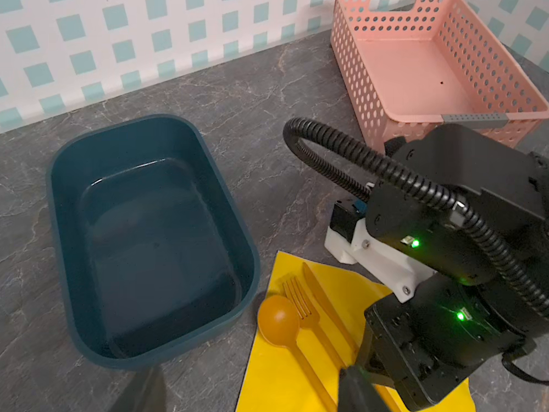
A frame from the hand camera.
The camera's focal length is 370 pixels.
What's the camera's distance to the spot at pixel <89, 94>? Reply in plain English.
Depth: 21.3in.
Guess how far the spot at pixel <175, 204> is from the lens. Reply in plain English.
I'd estimate 16.8in.
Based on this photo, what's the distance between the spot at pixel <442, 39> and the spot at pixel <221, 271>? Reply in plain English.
My estimate is 21.5in.
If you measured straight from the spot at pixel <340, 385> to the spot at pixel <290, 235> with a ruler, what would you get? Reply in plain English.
approx 13.0in
